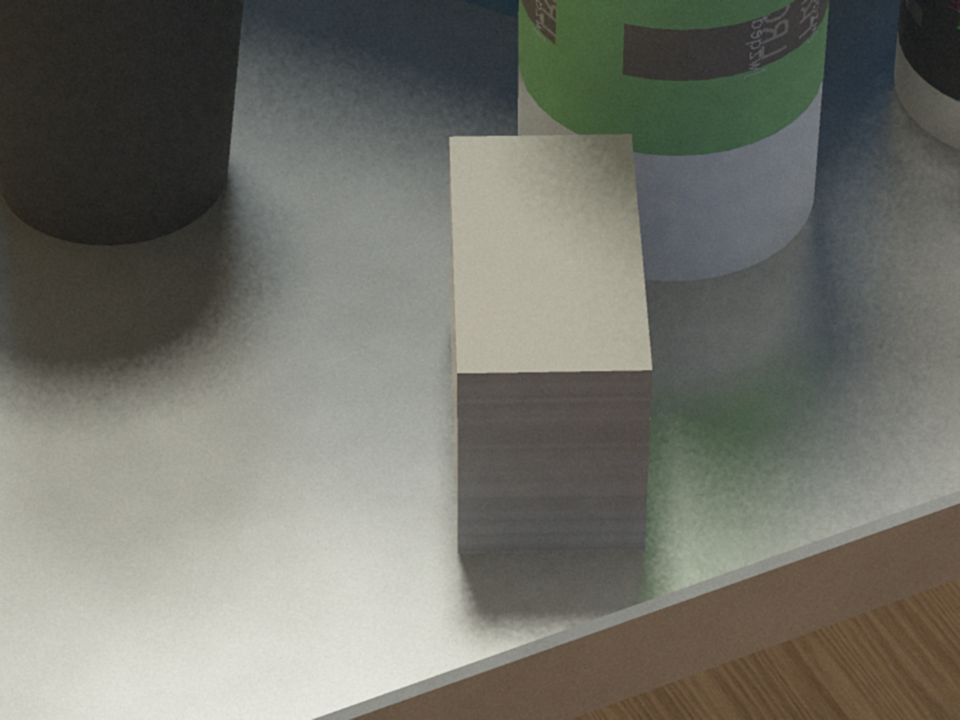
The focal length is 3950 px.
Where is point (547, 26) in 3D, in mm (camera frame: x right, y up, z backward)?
(16, 80, -952)

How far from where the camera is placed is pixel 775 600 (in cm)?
91.8

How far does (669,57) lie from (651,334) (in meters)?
0.073

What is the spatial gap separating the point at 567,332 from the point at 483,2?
0.671 ft

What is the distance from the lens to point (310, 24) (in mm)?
1062

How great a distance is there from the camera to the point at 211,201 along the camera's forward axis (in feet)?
3.291

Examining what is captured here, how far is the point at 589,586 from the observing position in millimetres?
904

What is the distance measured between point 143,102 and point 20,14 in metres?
0.039

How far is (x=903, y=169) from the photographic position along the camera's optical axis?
40.02 inches

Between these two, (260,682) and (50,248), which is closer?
(260,682)

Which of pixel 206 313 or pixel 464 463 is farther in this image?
pixel 206 313

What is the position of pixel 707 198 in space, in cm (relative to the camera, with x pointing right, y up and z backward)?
(5.6, 3.9, -96.7)

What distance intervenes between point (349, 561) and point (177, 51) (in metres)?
0.135

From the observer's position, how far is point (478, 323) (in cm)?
88.7

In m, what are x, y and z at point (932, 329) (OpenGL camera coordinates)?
(0.111, 0.007, -0.970)

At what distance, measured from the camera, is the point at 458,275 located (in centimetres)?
89.9

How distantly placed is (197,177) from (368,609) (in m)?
0.145

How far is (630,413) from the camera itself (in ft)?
2.899

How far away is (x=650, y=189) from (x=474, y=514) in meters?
0.107

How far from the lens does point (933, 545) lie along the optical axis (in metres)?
0.933

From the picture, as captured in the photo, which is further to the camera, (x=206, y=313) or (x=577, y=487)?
(x=206, y=313)
